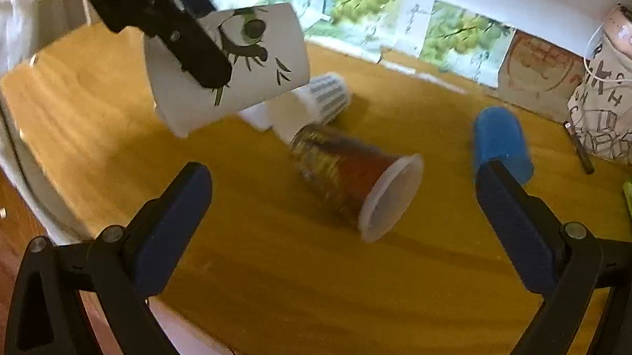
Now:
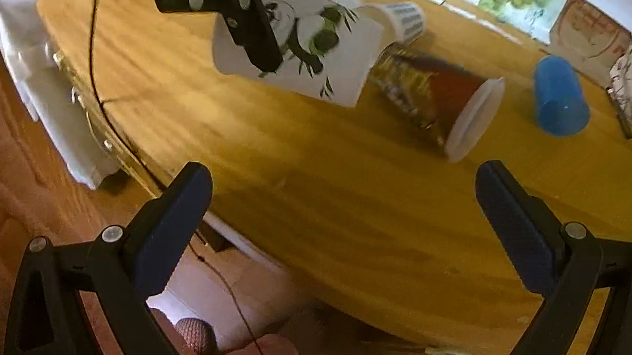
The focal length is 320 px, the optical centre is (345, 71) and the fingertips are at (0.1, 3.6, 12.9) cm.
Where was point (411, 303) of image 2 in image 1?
out of view
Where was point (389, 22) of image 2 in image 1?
[302, 103]
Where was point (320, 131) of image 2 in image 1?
[244, 216]
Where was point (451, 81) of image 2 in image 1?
[358, 165]
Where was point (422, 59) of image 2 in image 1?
[332, 143]
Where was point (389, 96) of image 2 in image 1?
[305, 180]
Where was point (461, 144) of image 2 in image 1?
[372, 226]
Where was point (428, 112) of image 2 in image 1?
[338, 197]
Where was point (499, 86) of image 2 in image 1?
[417, 160]
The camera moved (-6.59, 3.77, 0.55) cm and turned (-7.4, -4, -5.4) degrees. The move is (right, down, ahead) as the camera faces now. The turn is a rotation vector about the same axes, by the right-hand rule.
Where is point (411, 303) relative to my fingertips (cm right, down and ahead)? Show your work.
Same point in image 1: out of view, so can't triangulate
Depth ≈ 18.0 cm
Right of the camera ≈ 4.8 cm
Down from the camera ≈ 16.7 cm
From the fingertips = (right, down, depth) - fingertips = (4.8, 16.7, 18.0) - (0.1, 3.6, 12.9) = (4.7, 13.1, 5.1) cm
Would the fingertips close on that exact spot? no
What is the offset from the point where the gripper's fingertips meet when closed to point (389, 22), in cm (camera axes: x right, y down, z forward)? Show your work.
Same point in image 1: (302, 103)
Lens distortion: small
Without the rotation = (302, 103) rotated by (7.4, 4, 5.4) degrees = (324, 58)
Disparity in x = 324 - 389 = -65 px
Pixels from centre = 324 - 345 = -21 px
Depth = (focal length * move right - pixels from centre * move ahead) / disparity = (320 * (-6.59) - (-21) * 0.55) / (-65) = (-2108.8 - (-11.55)) / (-65) = -2097.25 / (-65) = 32.3 cm
Right of the camera ≈ 4.6 cm
Down from the camera ≈ -5.0 cm
From the fingertips = (right, down, depth) - fingertips = (4.6, -5.0, 32.3) - (0.1, 3.6, 12.9) = (4.5, -8.6, 19.4) cm
Would the fingertips close on that exact spot? no
